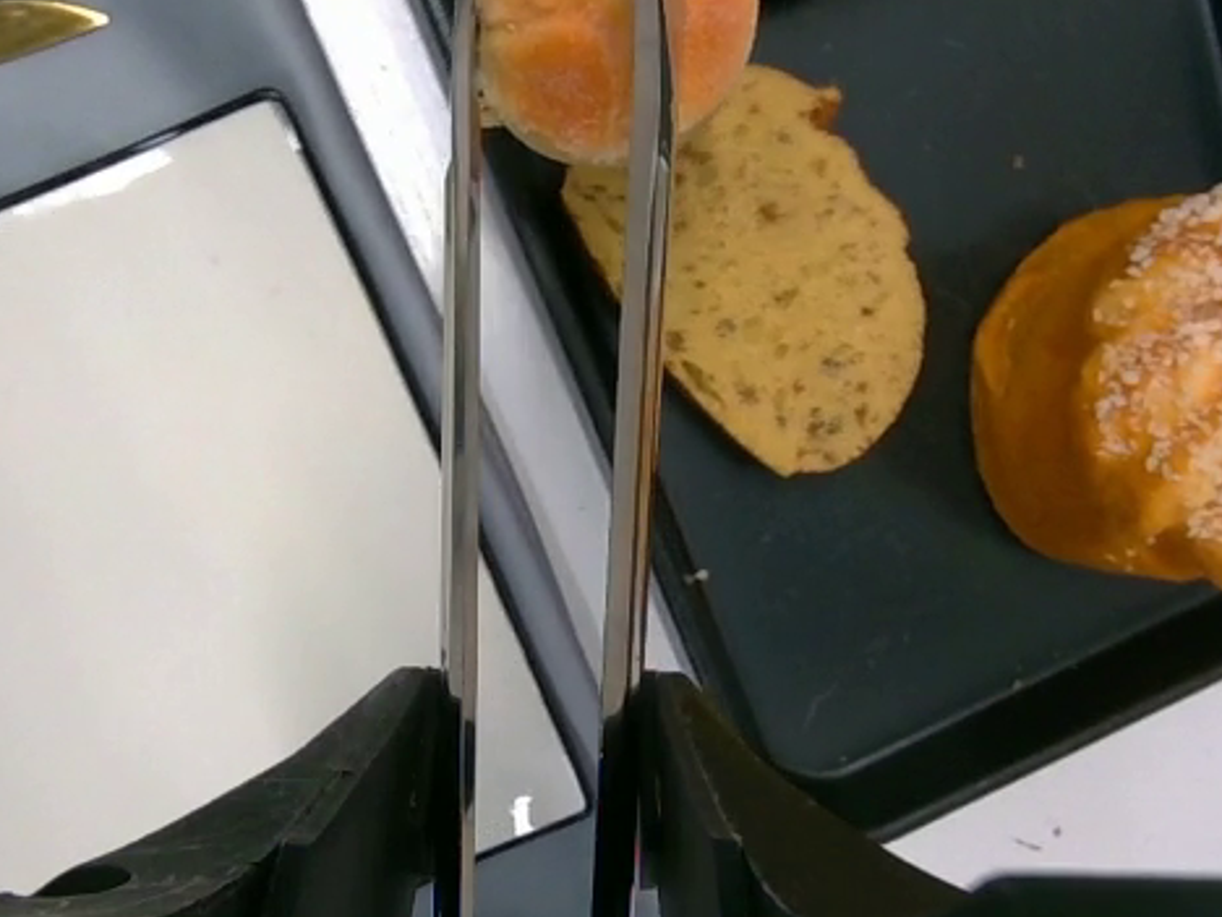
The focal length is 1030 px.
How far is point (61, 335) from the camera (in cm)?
26.0
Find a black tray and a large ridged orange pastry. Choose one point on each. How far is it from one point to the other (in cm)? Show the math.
Black tray: at (907, 659), depth: about 33.1 cm
Large ridged orange pastry: at (1186, 359), depth: about 24.2 cm
Offset in the image plane: about 8.9 cm
Depth offset = 33.1 - 24.2 = 8.9 cm
Total distance = sqrt(offset in the image plane^2 + depth offset^2) = sqrt(8.9^2 + 8.9^2) = 12.6 cm
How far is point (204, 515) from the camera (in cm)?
27.5
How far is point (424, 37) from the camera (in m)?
0.273
